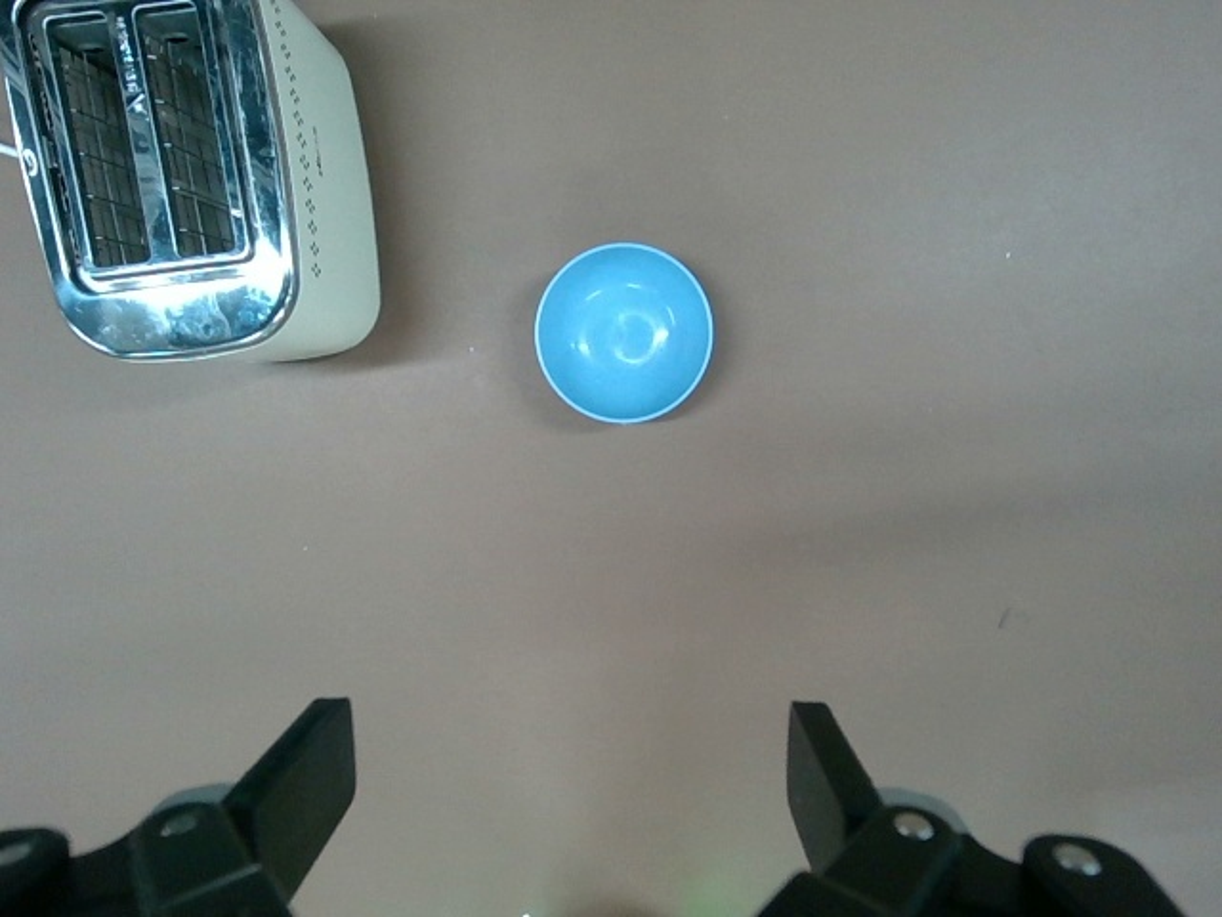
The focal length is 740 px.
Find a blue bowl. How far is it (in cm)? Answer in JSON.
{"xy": [625, 316], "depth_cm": 59.6}
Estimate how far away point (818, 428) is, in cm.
62.2
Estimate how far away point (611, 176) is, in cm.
59.9
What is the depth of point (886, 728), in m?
0.656
